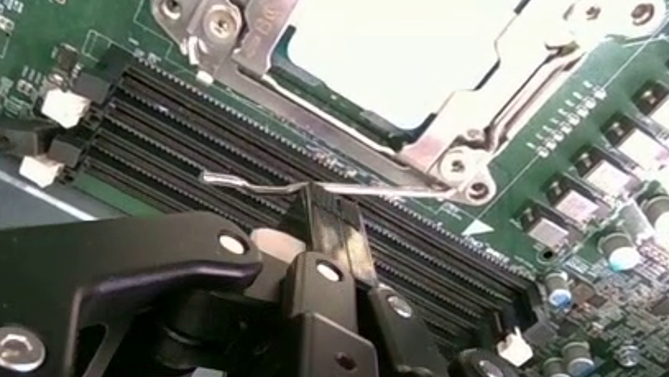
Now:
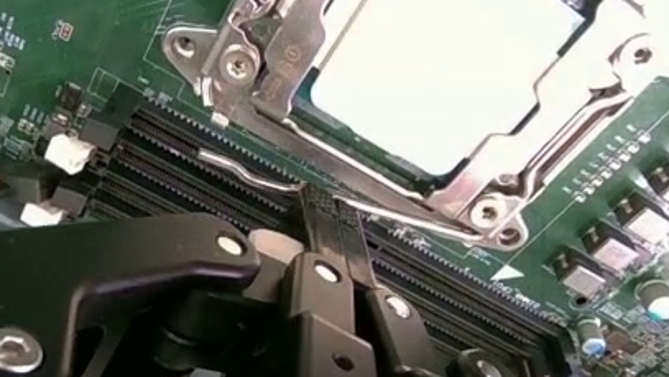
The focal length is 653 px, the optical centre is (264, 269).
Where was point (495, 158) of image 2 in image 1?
[461, 113]
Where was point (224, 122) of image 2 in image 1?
[208, 80]
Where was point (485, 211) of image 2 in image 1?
[454, 165]
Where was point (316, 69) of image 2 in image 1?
[292, 27]
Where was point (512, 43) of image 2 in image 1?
[472, 1]
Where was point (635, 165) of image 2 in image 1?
[592, 120]
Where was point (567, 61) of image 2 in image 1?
[524, 19]
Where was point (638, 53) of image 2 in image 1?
[590, 11]
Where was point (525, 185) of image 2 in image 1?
[490, 139]
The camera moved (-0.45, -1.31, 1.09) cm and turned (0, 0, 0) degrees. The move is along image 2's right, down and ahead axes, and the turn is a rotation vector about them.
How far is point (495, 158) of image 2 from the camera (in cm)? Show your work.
Same point in image 1: (461, 113)
Lens distortion: small
Without the rotation = (461, 113) rotated by (0, 0, 0) degrees = (461, 113)
Disparity in y = 113 − 158 = -45 px
Pixels from centre = 113 − 269 = -156 px
Depth = (focal length × move down − pixels from centre × move ahead) / disparity = (653 × (-1.31) − (-156) × 1.09) / (-45) = (-855.43 − (-170.04)) / (-45) = -685.39 / (-45) = 15.2 cm
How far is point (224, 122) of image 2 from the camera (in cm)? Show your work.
Same point in image 1: (208, 80)
Lens distortion: small
Without the rotation = (208, 80) rotated by (0, 0, 0) degrees = (208, 80)
Disparity in y = 80 − 122 = -42 px
Pixels from centre = 80 − 269 = -189 px
Depth = (focal length × move down − pixels from centre × move ahead) / disparity = (653 × (-1.31) − (-189) × 1.09) / (-42) = (-855.43 − (-206.01)) / (-42) = -649.42 / (-42) = 15.5 cm
